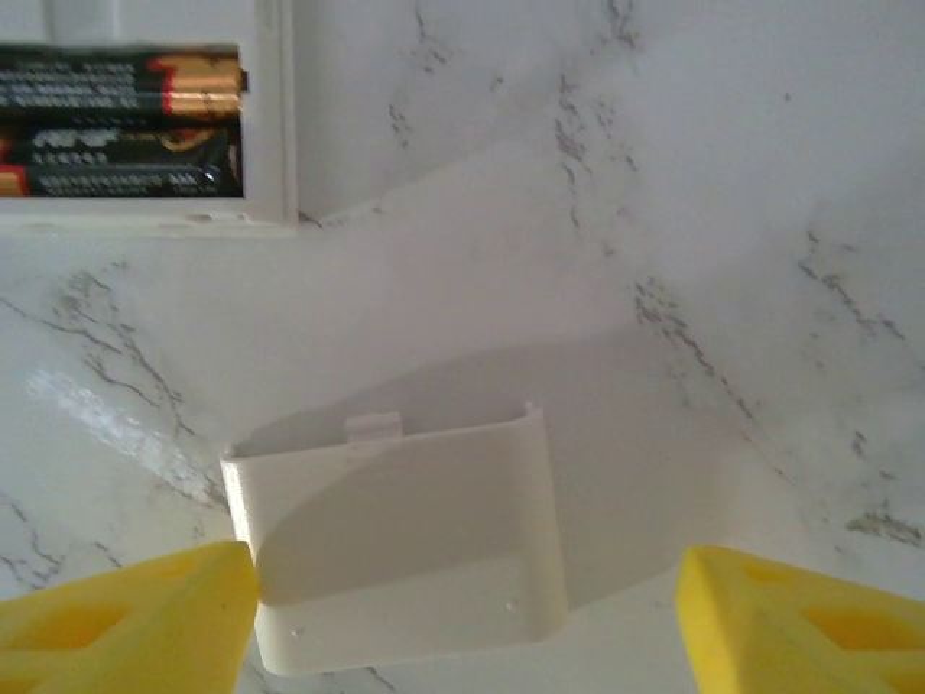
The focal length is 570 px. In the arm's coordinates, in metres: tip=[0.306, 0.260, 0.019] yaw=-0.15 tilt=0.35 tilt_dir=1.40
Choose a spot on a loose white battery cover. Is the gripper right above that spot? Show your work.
Loose white battery cover: pixel (398, 542)
Going straight down, the gripper lands at: (465, 567)
Offset right in the image ≈ -0.012 m
Offset up in the image ≈ 0.004 m
Image right, in the arm's axes = (cos(yaw), sin(yaw)) = (cos(-0.15), sin(-0.15)) = (0.989, -0.149)
Image up, in the arm's axes = (-sin(yaw), cos(yaw)) = (0.149, 0.989)
Move = offset right × image right + offset up × image up = -0.012 × (0.989, -0.149) + 0.004 × (0.149, 0.989) = (-0.011, 0.006) m
Target = tip + move = (0.306, 0.260) + (-0.011, 0.006) = (0.295, 0.266) m
Distance to move = √((-0.011)² + 0.006²) = 0.013 m
Lined up (within 0.02 m)? 0.013 < 0.02, so yes
